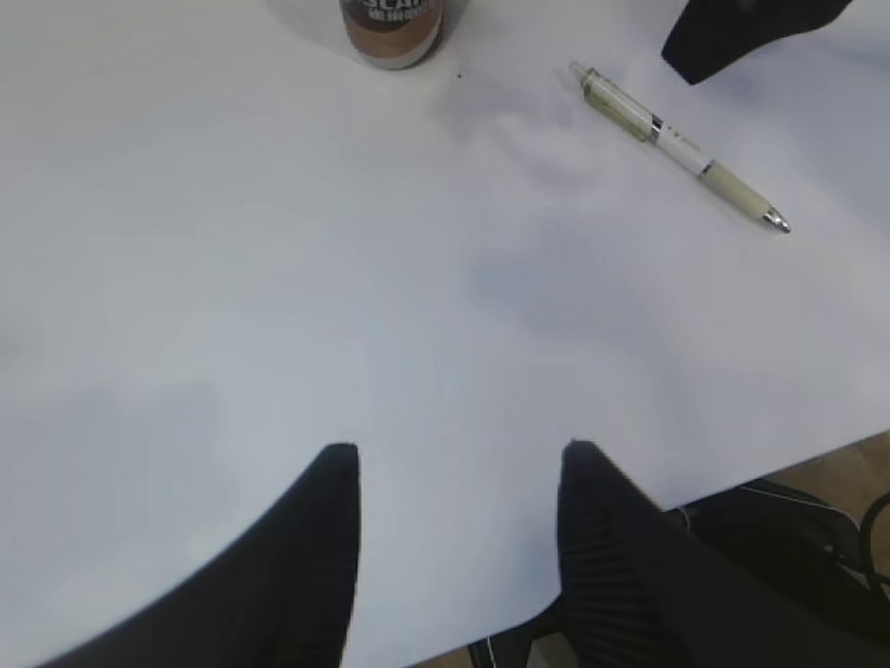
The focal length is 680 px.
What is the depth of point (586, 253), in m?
0.361
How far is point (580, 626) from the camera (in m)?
0.105
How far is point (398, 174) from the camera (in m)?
0.369
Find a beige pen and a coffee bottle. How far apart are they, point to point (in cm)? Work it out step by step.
Beige pen: at (604, 96), depth: about 37.3 cm
Coffee bottle: at (394, 34), depth: about 34.7 cm
Gap in the image plane: about 11.4 cm
Depth gap = 37.3 - 34.7 = 2.6 cm
Total distance = sqrt(gap in the image plane^2 + depth gap^2) = sqrt(11.4^2 + 2.6^2) = 11.7 cm
